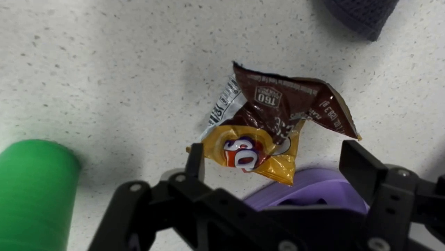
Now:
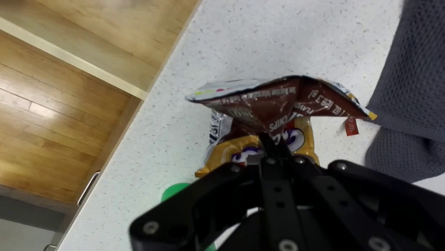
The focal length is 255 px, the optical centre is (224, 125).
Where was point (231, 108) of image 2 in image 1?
moved
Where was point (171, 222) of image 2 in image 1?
on the gripper
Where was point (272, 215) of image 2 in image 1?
on the gripper
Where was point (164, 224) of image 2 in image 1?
on the gripper
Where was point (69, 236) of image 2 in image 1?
out of view
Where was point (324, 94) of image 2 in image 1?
moved
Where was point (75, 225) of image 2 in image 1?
out of view
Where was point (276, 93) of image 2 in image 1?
moved
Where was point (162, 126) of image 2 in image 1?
out of view
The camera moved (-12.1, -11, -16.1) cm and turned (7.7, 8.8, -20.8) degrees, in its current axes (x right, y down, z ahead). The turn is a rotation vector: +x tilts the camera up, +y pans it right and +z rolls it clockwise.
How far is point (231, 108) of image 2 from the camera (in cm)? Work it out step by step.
Match in image 1: it moved, so can't triangulate
Depth ≈ 14.0 cm
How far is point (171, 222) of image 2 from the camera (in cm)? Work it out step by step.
Match in image 1: it moves with the camera, so can't triangulate
Depth ≈ 8.9 cm
